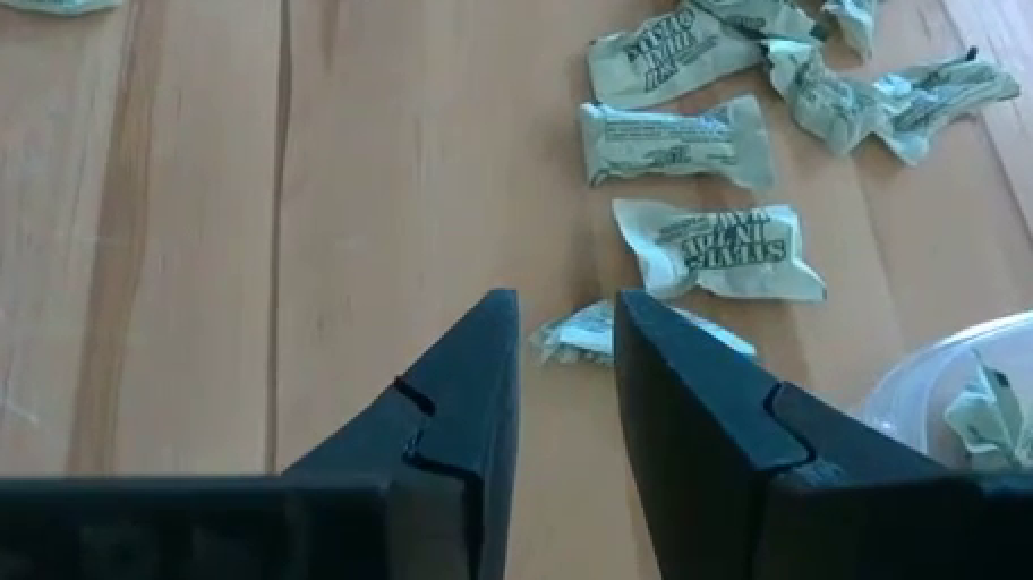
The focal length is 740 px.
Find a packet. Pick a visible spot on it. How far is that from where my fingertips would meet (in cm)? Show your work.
Where the fingertips would meet: pixel (583, 330), depth ≈ 10.9 cm
Packet: pixel (730, 252), depth ≈ 20.4 cm
Forward = object depth - fingertip depth = 20.4 - 10.9 = 9.5 cm
Right of the fingertips ≈ 5.0 cm
Down from the fingertips ≈ -0.5 cm
Straight-line distance = sqrt(forward^2 + right^2 + down^2) = sqrt(9.5^2 + 5.0^2 + (-0.5)^2) = 10.7 cm
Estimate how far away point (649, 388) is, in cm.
8.9
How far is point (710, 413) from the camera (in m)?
0.072
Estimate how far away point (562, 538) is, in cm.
17.5
